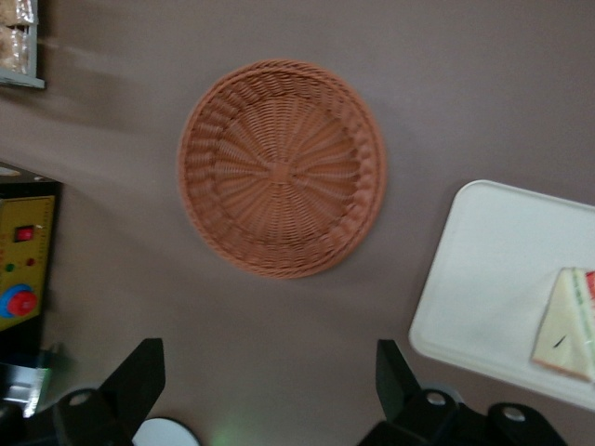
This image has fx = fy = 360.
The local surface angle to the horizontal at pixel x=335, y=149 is 1°.
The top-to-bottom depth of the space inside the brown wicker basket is 5 centimetres.
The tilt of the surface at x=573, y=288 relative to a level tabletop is 0°.
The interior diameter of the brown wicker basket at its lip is 27 centimetres.
